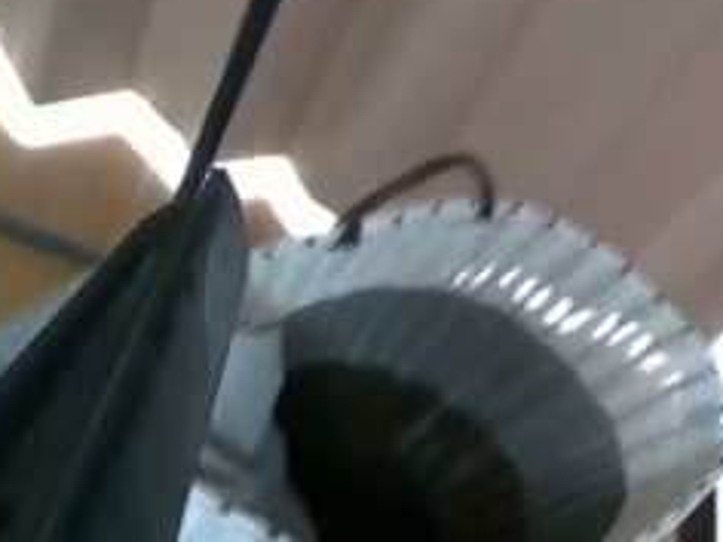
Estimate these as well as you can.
Taking point 556,424 as the reference, point 537,96 is farther away by 23 cm.
From the viewpoint of this photo, point 681,246 is 124 cm away.
Judging by eye, point 556,1 is 109 cm from the camera.
Judging by eye, point 271,117 is 129 cm from the camera.
How much farther point 534,114 is than point 421,353 from the camera: 22 cm.
The Euclidean distance from point 271,117 to point 556,1 measures 40 cm.
The estimated distance from point 421,353 to point 537,96 is 39 cm.
